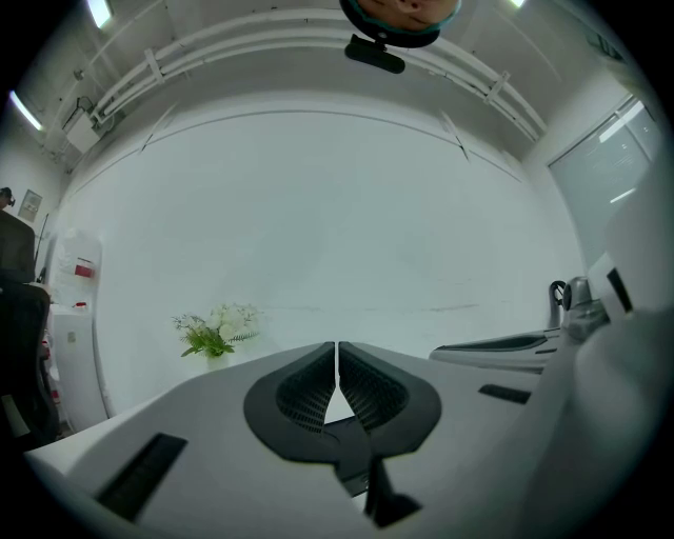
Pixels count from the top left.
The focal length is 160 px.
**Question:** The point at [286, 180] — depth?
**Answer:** 55.4 cm

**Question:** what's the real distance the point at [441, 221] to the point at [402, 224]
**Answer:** 20.8 cm

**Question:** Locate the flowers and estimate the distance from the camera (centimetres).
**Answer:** [220, 327], 28.4 cm

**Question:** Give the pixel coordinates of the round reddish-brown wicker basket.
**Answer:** can't see any round reddish-brown wicker basket

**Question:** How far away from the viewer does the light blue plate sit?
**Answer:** no light blue plate visible

